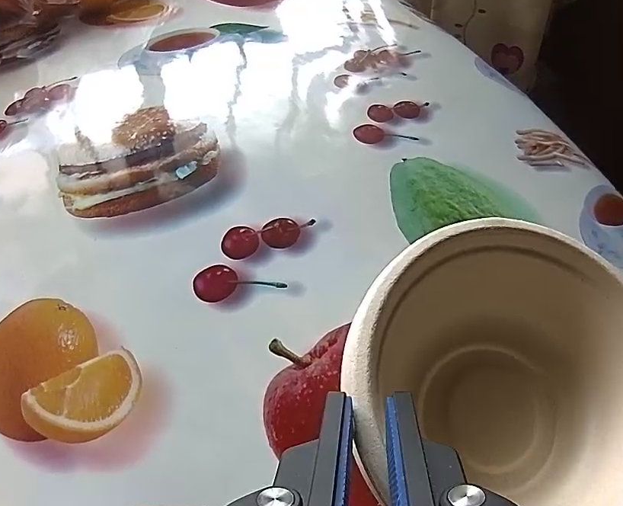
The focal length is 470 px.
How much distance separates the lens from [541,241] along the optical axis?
163 millimetres

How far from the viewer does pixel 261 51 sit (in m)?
0.327

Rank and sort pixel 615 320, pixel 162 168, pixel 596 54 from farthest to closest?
pixel 596 54 → pixel 162 168 → pixel 615 320

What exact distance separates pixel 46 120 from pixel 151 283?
5.95 inches

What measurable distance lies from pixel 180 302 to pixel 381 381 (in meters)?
0.099

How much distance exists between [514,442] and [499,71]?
0.511 meters

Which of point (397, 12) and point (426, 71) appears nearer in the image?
point (426, 71)

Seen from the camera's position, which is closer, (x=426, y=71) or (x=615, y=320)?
(x=615, y=320)

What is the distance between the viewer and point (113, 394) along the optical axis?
0.171 meters

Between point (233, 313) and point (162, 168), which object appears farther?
point (162, 168)

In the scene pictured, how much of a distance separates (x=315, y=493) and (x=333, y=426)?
2.4 centimetres

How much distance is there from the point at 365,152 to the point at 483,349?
0.143 metres

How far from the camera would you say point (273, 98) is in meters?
0.293

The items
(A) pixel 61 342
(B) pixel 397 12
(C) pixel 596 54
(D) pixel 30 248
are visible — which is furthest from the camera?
(C) pixel 596 54

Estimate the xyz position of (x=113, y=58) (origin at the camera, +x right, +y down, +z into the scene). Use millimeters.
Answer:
(-150, -145, 306)

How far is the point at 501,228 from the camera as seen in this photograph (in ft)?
0.530

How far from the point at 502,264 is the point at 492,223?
17 mm

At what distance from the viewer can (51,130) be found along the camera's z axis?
253mm

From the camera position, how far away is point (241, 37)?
0.337 metres

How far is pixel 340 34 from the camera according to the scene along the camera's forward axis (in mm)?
353

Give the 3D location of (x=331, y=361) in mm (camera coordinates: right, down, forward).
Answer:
(8, 46, 193)

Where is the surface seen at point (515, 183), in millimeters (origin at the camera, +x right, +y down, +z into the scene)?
(128, -46, 275)

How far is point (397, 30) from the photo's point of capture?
14.31 inches
